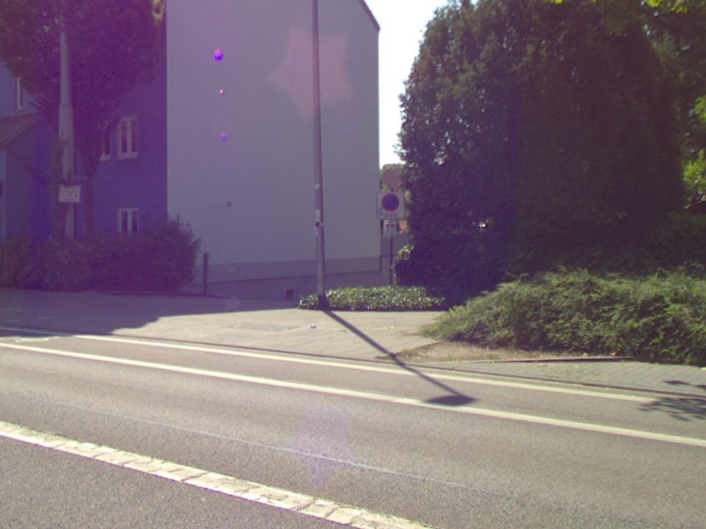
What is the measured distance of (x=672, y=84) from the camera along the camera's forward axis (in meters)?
17.1

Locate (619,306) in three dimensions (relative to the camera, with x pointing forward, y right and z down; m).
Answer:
(11.91, 3.42, 0.51)

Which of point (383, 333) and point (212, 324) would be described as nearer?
point (383, 333)

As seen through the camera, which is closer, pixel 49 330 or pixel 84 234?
pixel 49 330

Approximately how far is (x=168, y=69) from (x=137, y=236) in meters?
4.74

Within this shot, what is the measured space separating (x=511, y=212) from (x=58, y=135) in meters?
15.4

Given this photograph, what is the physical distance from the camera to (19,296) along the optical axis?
20.7m

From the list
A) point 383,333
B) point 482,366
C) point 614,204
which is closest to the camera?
point 482,366

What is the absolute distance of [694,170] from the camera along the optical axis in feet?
56.9

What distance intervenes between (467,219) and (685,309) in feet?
20.2

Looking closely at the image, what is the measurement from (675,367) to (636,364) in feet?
1.37

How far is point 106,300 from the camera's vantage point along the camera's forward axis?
2026 centimetres

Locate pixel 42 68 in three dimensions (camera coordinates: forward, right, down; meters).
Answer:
(21.57, -8.23, -5.07)

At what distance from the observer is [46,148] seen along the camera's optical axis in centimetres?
2520

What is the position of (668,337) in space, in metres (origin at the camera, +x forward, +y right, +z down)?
(11.22, 3.78, 0.85)

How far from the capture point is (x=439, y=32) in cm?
1743

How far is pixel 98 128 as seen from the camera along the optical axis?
2185 centimetres

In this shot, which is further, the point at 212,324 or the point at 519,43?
the point at 519,43

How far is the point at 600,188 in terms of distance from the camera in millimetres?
15762

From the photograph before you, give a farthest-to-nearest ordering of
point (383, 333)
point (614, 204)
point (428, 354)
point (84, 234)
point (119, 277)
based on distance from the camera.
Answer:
point (84, 234), point (119, 277), point (614, 204), point (383, 333), point (428, 354)

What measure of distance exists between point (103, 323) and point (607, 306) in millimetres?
8626

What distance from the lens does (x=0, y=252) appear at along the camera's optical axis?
22143 mm

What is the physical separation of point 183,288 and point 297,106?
8.46 m
